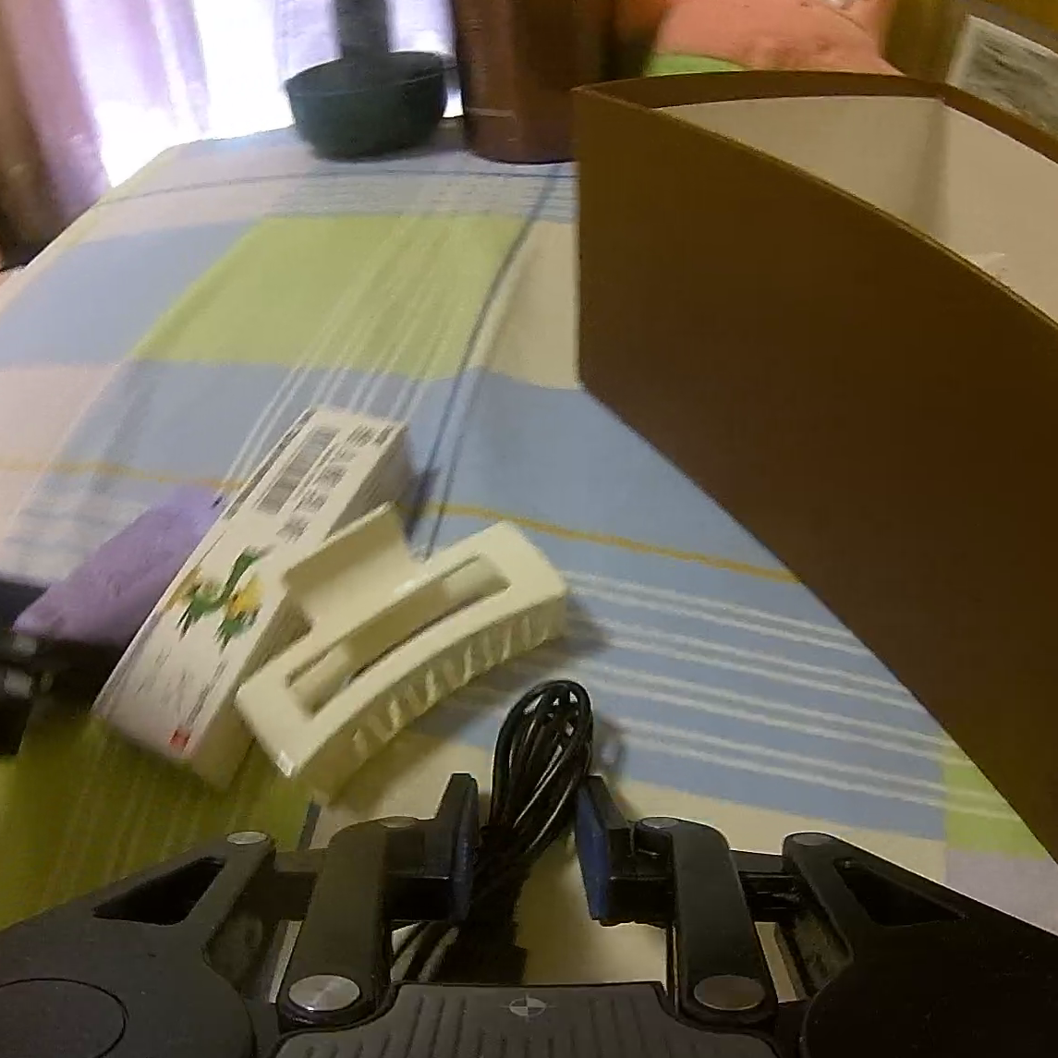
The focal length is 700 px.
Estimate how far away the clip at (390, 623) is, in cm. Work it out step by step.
Physical span ≈ 8.6 cm
Endpoints: (248, 725), (520, 532)
Apparent span = sqrt((520 - 248)^2 + (725 - 532)^2) = 334 px
Distance from the camera = focal length * physical span / apparent span = 700 * 8.6 / 334 = 18.0 cm
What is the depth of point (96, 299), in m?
0.319
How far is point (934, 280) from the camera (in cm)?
10.5
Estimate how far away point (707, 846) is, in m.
0.089
